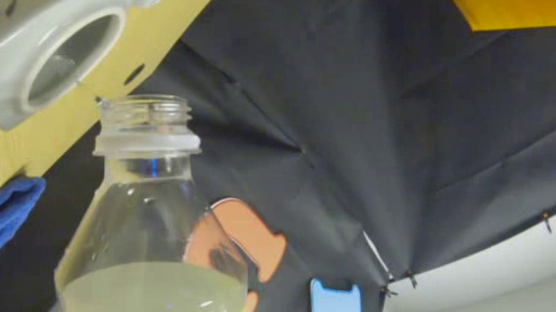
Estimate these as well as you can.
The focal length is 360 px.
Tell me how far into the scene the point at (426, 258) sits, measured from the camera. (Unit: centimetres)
165.2
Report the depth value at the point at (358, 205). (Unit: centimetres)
146.8
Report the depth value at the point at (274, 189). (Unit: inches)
44.8
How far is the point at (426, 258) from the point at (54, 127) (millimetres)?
1768
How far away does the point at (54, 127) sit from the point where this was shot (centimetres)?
43.3
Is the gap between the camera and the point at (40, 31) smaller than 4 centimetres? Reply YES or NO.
NO
